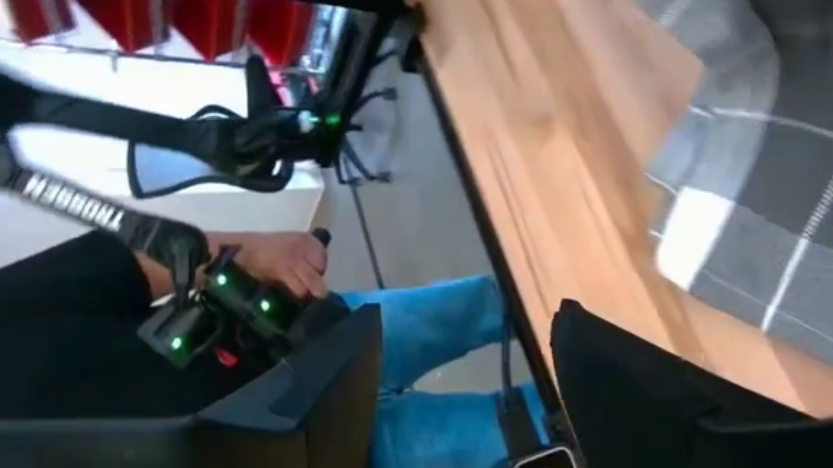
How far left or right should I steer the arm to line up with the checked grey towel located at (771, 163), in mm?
right 131mm
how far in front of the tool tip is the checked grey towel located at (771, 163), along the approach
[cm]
approx. 9.5cm
